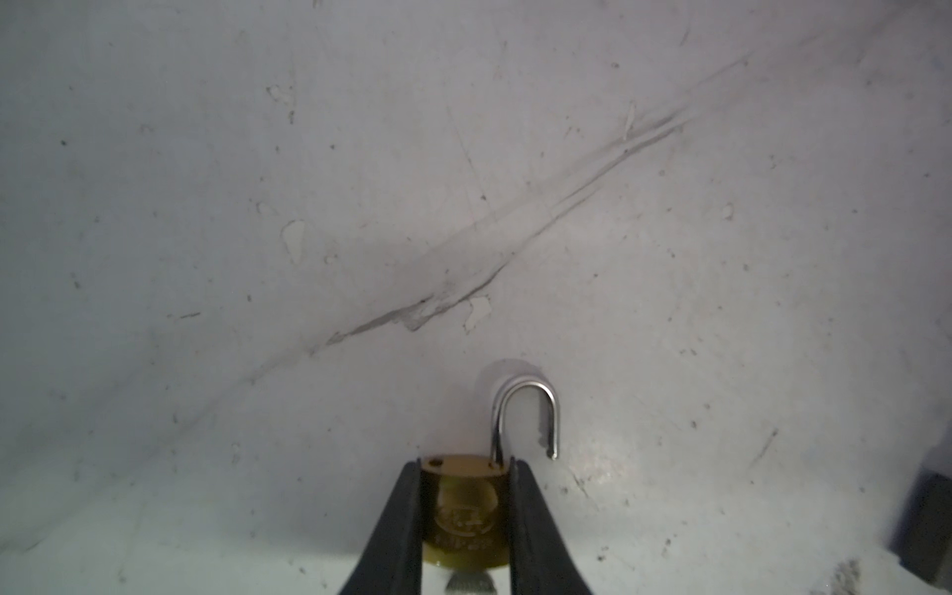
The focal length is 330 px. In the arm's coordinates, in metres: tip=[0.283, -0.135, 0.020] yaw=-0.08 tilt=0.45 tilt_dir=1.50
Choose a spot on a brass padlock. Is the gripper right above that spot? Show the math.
Brass padlock: pixel (464, 482)
Going straight down, the gripper lands at: (465, 486)
Error right in the picture ≈ 0.000 m
Error up in the picture ≈ 0.004 m
Picture right, in the arm's axes = (cos(yaw), sin(yaw)) = (cos(-0.08), sin(-0.08)) = (0.997, -0.080)
Picture up, in the arm's axes = (-sin(yaw), cos(yaw)) = (0.080, 0.997)
Move = error right · picture right + error up · picture up = 0.000 · (0.997, -0.080) + 0.004 · (0.080, 0.997) = (0.000, 0.004) m
New position = tip + move = (0.283, -0.135) + (0.000, 0.004) = (0.283, -0.131) m
Length of the move = √(0.000² + 0.004²) = 0.004 m
Lined up (within 0.02 m)? 0.004 < 0.02, so yes
